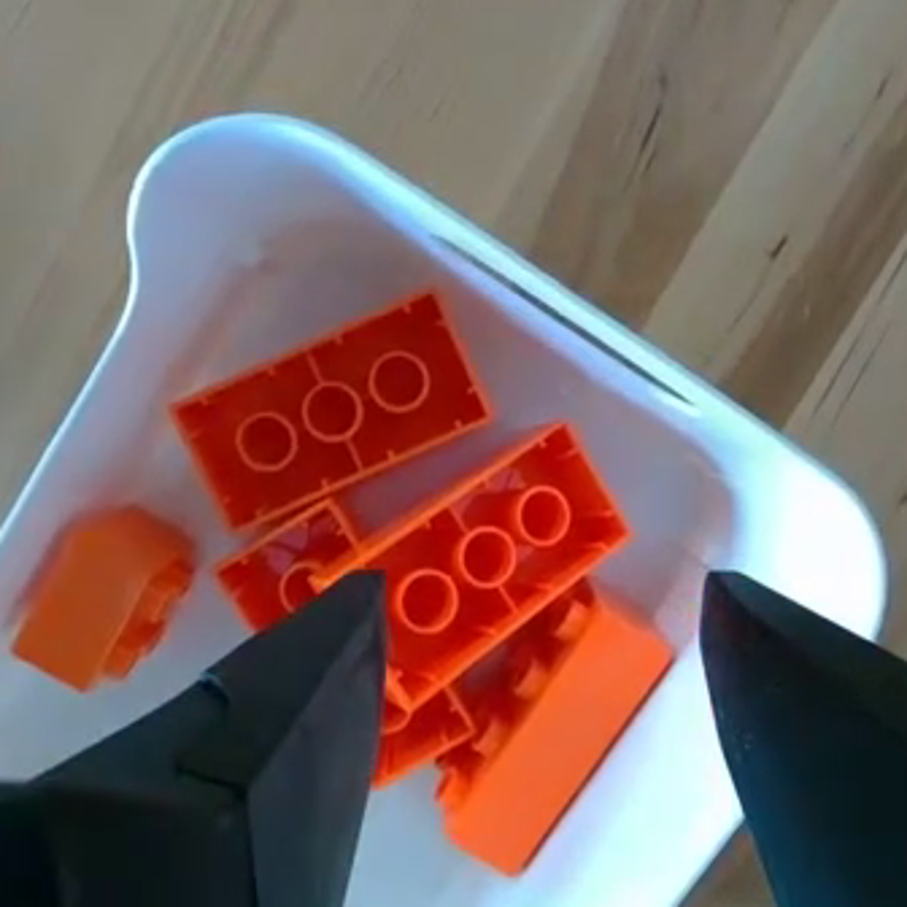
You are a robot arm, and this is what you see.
Question: What's the end-to-end length of the orange block at (338, 411) in cm? A rough figure will do.
Answer: 6

Question: To pick up the orange block at (338, 411), how wide is it across in cm? A rough figure will do.
Answer: 3

